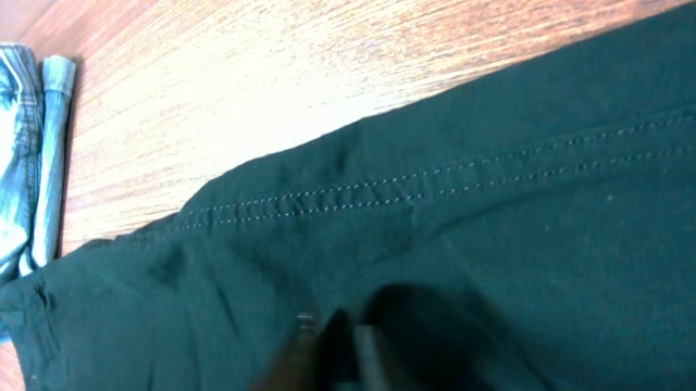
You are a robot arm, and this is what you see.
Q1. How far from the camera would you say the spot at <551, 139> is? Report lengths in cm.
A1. 9.6 centimetres

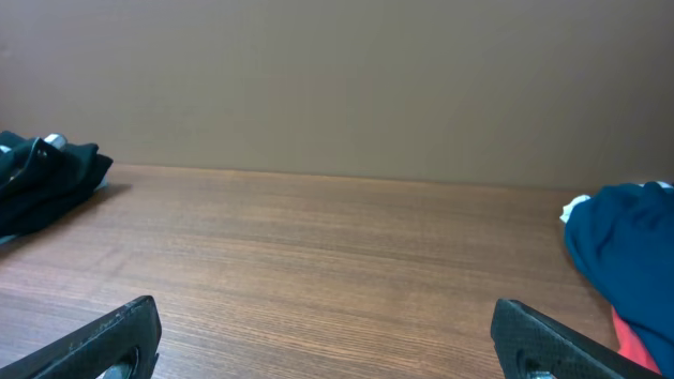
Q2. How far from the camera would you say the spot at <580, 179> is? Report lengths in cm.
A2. 55.6 centimetres

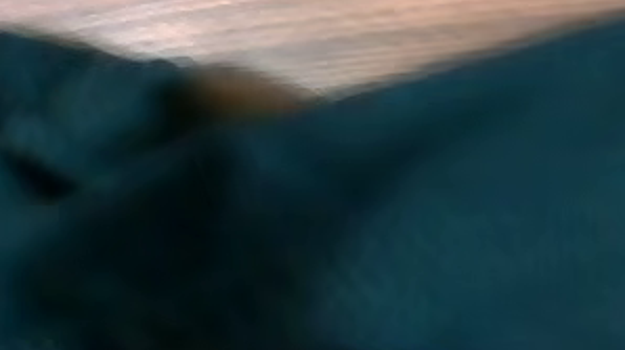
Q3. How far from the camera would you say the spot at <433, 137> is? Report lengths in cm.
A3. 11.7 centimetres

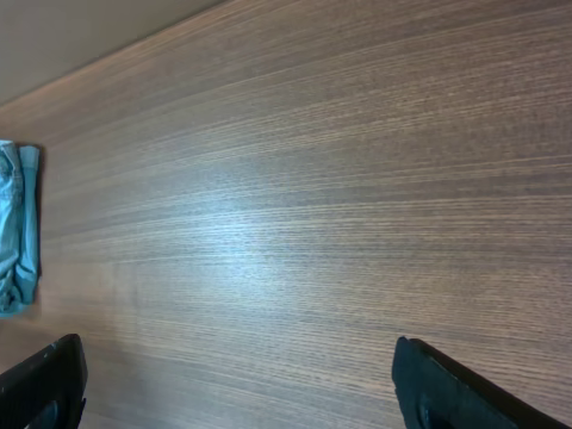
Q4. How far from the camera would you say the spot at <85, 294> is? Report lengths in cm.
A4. 47.5 centimetres

